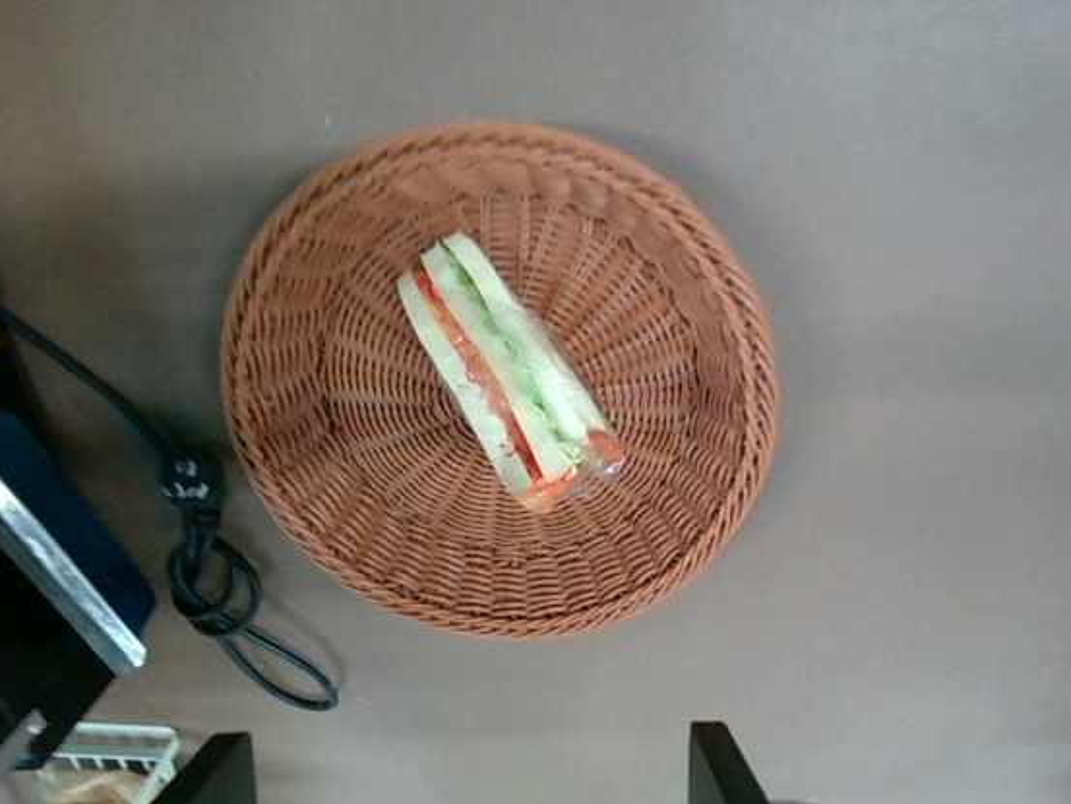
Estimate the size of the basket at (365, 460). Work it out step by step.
True size ≈ 28.7 cm
Edges: (223, 379), (775, 379)
Size in the image = 775 - 223 = 552 px
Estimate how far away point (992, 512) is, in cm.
47.5
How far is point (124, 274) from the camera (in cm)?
42.4
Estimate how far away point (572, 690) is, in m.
0.56
